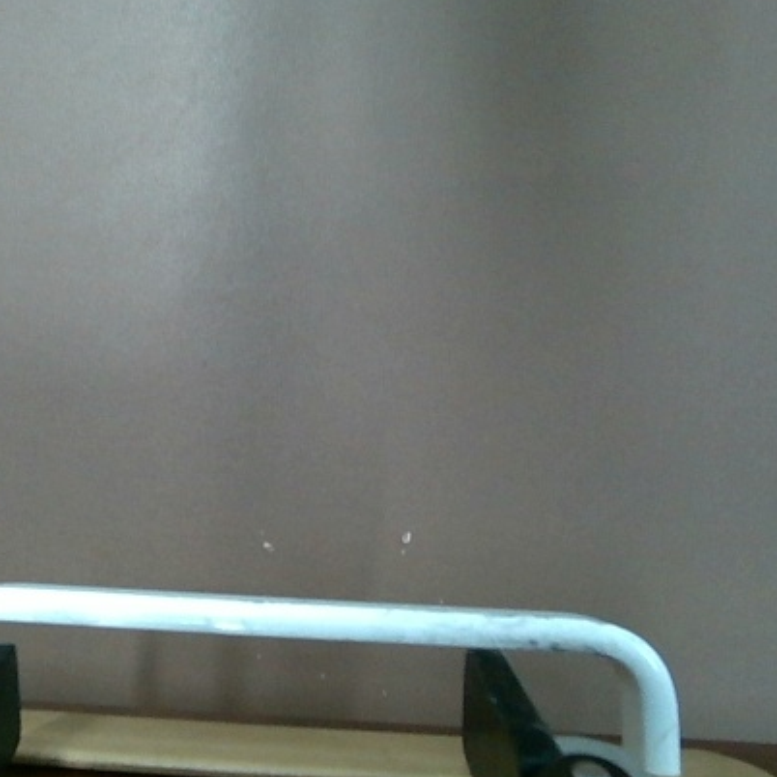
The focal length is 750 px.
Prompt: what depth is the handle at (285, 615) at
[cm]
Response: 15.4 centimetres

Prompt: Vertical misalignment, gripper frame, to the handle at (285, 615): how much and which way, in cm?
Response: up by 2.0 centimetres

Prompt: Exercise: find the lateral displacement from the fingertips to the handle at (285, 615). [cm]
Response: right by 0.9 centimetres

